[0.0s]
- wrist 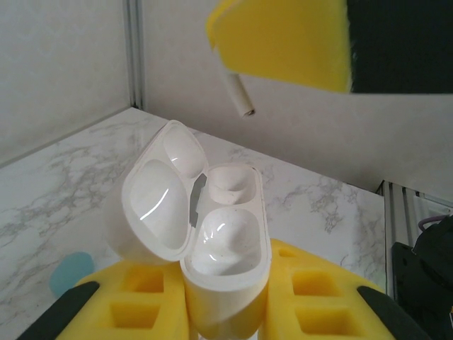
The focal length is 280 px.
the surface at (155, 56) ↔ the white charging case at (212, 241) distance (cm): 82.1
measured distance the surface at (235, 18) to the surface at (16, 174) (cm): 60.6
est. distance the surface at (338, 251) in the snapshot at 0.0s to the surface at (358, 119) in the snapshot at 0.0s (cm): 32.4
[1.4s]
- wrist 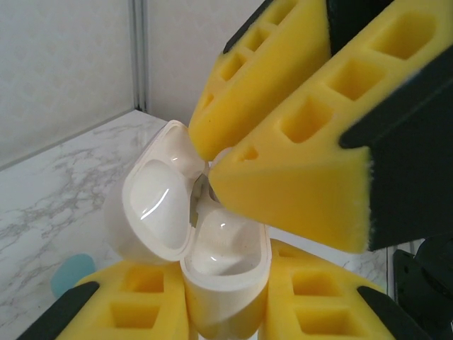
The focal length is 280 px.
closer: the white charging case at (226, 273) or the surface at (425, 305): white charging case at (226, 273)
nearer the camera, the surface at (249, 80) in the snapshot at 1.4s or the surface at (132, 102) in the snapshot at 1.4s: surface at (249, 80) in the snapshot at 1.4s
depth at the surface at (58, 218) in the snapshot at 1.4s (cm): 45.8
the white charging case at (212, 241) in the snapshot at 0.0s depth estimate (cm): 7.0
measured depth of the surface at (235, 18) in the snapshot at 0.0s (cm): 7.3
